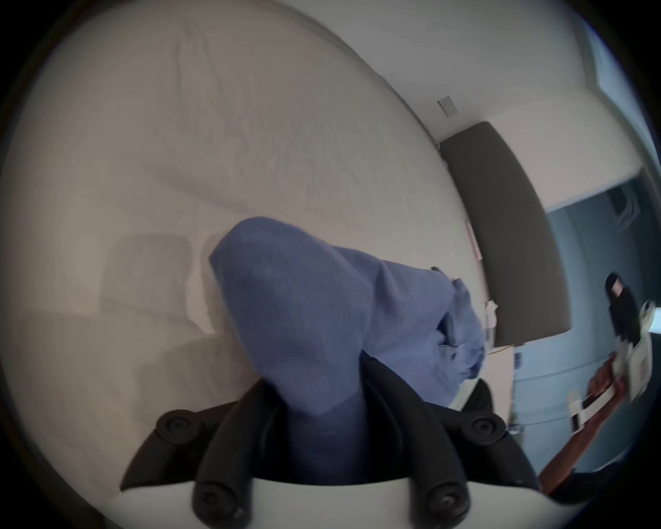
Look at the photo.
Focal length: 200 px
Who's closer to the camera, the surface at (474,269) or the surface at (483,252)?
surface at (474,269)
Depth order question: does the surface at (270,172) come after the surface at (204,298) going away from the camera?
yes
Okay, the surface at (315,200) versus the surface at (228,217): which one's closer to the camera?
surface at (228,217)
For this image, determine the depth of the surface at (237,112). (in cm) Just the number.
11.9
